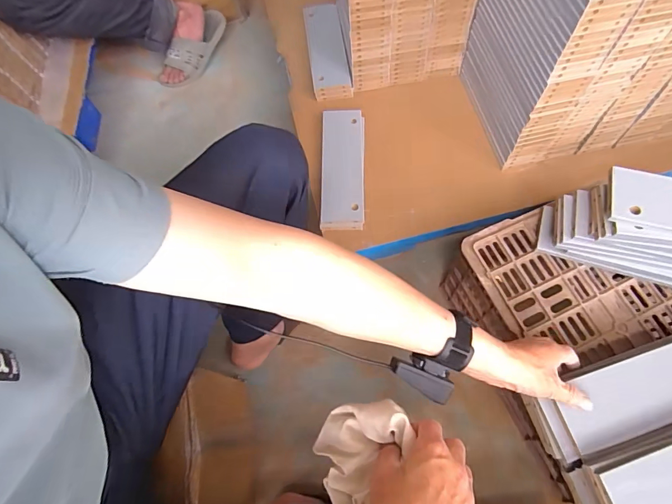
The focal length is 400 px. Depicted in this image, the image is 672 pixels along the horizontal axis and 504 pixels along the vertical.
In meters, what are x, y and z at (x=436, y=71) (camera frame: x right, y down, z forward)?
(0.228, -0.406, 0.869)

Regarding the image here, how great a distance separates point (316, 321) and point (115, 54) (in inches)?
46.54

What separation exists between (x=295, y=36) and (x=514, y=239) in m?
0.775

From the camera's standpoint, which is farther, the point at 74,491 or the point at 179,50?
the point at 179,50

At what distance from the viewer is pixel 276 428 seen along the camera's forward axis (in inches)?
30.27

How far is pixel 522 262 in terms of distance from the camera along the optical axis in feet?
1.995

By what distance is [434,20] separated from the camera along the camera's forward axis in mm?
759

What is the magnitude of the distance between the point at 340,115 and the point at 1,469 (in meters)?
0.753

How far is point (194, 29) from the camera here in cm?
107.3

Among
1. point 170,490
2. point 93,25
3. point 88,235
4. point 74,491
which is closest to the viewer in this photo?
point 88,235

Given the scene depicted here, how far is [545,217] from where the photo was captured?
1.983ft

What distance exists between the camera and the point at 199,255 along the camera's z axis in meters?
0.303

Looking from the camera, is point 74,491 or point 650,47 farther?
point 650,47

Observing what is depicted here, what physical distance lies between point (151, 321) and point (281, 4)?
0.922 m

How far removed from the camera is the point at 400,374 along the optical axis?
1.377ft

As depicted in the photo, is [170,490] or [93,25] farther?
[93,25]

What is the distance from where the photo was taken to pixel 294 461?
745mm

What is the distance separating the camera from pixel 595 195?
0.533m

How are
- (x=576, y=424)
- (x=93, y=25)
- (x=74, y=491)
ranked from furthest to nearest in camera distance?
1. (x=93, y=25)
2. (x=576, y=424)
3. (x=74, y=491)

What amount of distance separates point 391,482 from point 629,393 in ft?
1.147

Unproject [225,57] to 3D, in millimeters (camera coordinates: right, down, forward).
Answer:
(-303, -544, 1144)

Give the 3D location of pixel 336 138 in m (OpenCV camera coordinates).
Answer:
(0.004, -0.231, 0.813)

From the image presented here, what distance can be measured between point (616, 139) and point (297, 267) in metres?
0.764
